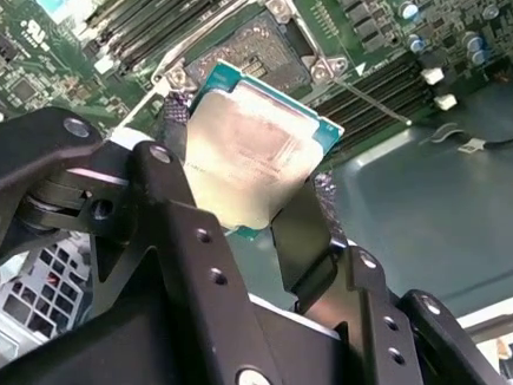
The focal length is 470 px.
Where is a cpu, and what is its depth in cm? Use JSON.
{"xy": [254, 157], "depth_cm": 14.4}
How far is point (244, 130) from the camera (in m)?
0.140
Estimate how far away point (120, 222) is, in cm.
10.8
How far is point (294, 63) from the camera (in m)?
0.274
